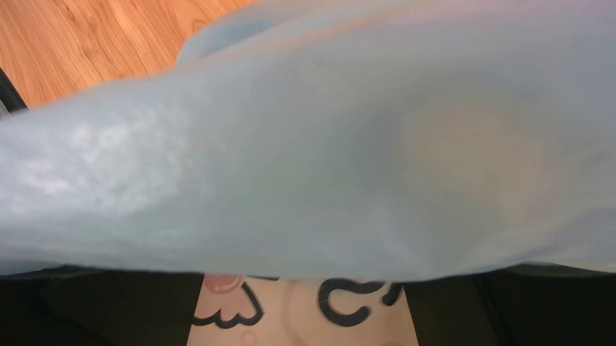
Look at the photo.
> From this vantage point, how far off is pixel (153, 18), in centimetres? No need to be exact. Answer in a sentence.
The camera sees pixel (153, 18) at a depth of 24 cm.
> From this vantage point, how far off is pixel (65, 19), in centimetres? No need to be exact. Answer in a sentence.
From the viewpoint of this photo, pixel (65, 19) is 25 cm away.
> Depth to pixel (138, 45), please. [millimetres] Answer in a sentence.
Pixel (138, 45) appears at a camera distance of 245 mm.
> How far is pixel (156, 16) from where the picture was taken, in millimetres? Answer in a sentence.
The distance between the lens and pixel (156, 16) is 241 mm.
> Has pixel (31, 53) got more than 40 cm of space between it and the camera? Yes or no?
no
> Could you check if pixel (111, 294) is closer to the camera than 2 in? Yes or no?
no
